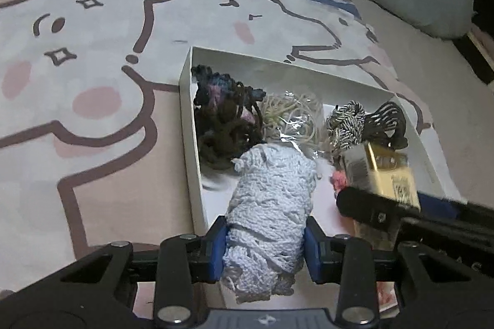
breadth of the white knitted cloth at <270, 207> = 3.3 cm
